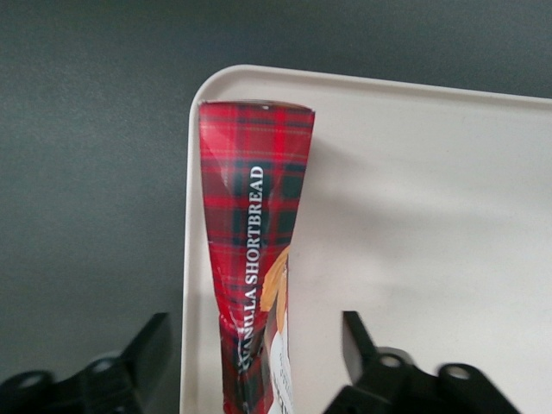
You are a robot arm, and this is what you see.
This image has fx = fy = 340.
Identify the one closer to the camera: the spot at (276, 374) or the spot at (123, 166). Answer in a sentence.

The spot at (276, 374) is nearer.

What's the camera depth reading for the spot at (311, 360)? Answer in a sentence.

It's roughly 9.6 inches from the lens.

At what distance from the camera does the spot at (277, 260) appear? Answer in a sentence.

It's roughly 4.7 inches from the lens.

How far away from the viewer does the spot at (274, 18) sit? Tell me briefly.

Depth: 8.1 inches.

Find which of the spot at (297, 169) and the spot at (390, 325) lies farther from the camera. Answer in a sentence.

The spot at (390, 325) is farther.

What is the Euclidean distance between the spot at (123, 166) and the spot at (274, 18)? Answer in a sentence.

That's roughly 5.2 inches.

